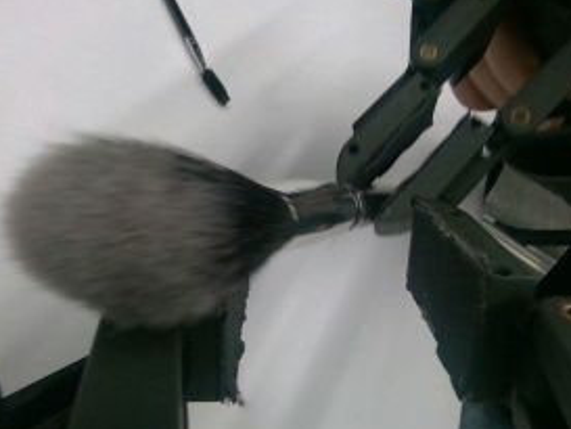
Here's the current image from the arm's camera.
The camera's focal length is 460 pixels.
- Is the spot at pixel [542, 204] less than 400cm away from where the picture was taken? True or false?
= True.
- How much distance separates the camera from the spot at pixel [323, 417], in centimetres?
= 17.4
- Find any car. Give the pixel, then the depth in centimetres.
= No car visible.
